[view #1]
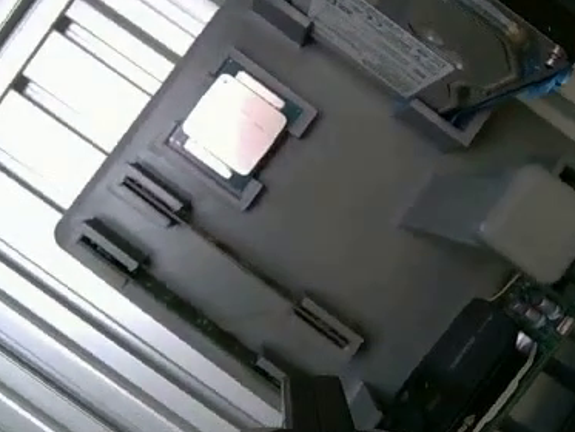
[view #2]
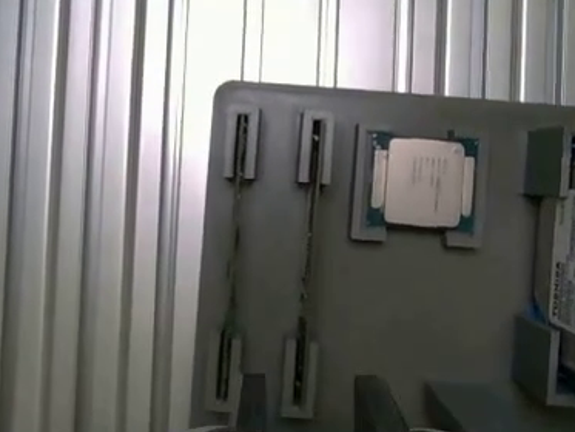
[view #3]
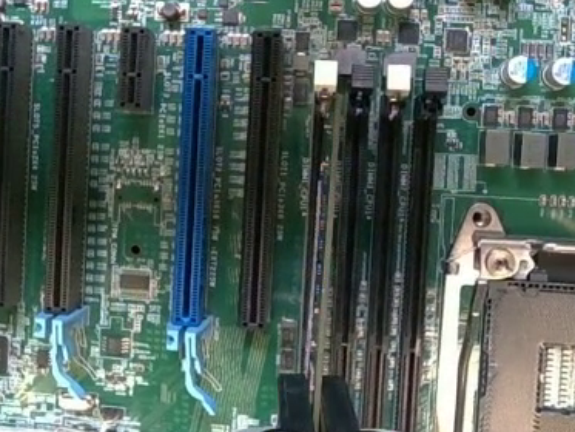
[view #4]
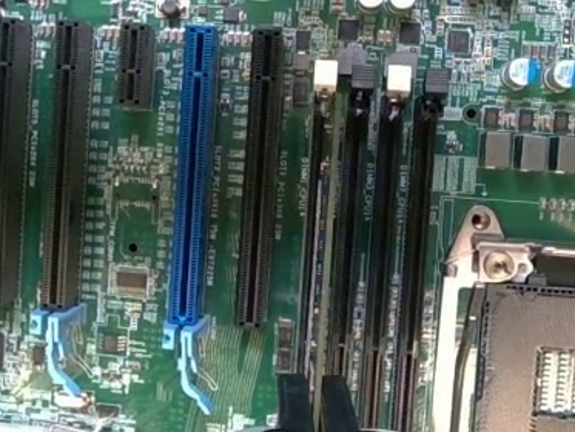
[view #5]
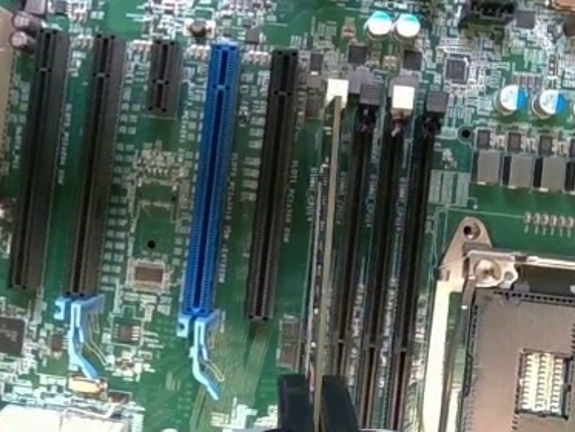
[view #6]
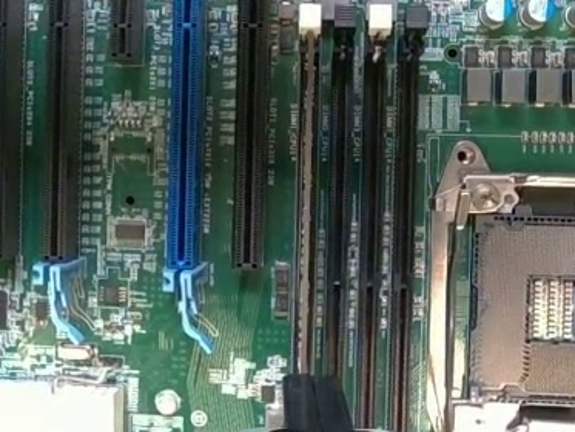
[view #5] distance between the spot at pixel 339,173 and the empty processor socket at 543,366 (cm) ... 9.3
